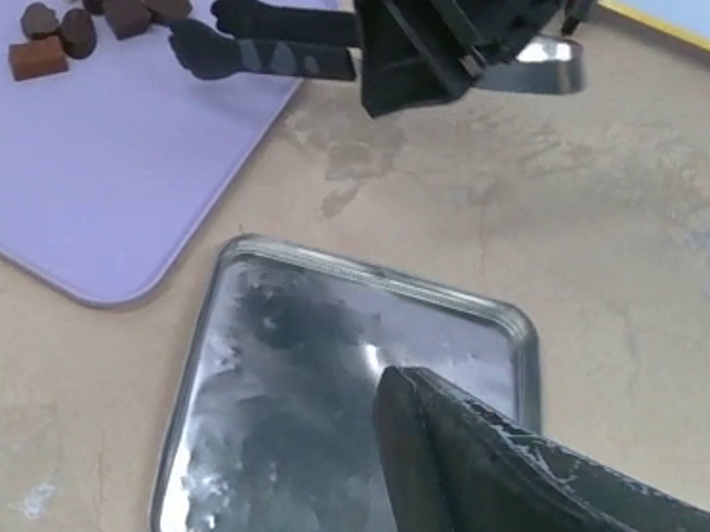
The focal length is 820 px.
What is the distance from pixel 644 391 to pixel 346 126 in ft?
0.772

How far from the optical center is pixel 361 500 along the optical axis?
16.41 inches

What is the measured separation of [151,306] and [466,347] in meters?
0.177

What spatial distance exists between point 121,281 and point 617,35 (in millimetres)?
429

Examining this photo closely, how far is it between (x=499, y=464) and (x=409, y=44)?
29.4 cm

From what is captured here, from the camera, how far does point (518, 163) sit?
56.7cm

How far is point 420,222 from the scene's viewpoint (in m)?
0.522

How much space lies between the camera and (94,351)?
16.56 inches

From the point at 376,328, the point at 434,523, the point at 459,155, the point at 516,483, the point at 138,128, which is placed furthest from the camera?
the point at 459,155

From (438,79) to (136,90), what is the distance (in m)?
0.231

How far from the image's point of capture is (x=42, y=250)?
0.439 meters

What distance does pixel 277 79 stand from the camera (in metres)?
0.549

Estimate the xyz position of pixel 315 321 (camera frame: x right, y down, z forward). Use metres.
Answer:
(-0.024, 0.031, 0.461)

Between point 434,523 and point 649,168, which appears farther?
point 649,168

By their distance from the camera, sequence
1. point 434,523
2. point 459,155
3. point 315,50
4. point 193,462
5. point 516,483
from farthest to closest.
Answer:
point 459,155 → point 315,50 → point 193,462 → point 434,523 → point 516,483

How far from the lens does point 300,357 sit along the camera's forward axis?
17.60 inches

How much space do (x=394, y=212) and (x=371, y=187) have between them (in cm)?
2.2

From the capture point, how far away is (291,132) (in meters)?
0.532

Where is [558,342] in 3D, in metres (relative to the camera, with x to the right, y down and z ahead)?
(0.112, 0.043, 0.503)

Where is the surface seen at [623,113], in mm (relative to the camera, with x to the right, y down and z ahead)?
(182, -107, 616)

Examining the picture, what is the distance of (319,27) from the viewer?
1.431ft

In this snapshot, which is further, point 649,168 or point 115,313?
point 649,168

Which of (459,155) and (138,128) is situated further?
(459,155)
